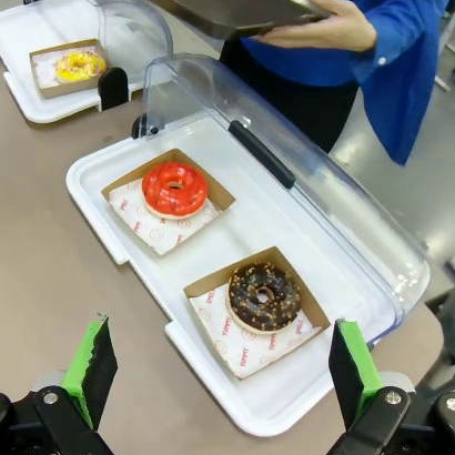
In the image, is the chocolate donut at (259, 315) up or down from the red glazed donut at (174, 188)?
down
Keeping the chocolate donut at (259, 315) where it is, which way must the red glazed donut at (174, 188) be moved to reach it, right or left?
right
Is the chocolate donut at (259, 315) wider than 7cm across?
yes
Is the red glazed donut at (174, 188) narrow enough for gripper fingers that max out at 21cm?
yes
